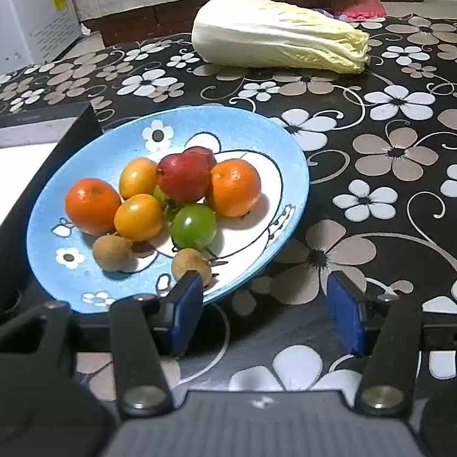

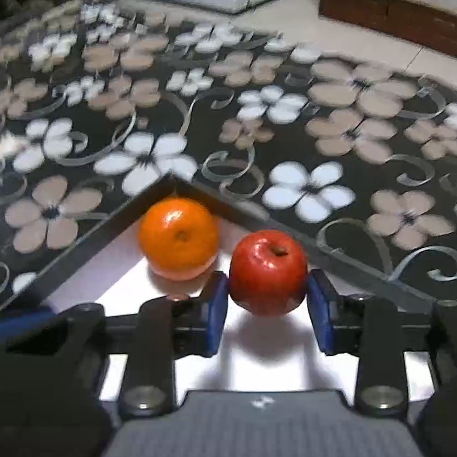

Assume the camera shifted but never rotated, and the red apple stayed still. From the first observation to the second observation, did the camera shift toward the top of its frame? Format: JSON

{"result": "yes"}

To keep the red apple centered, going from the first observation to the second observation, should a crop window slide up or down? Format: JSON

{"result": "down"}

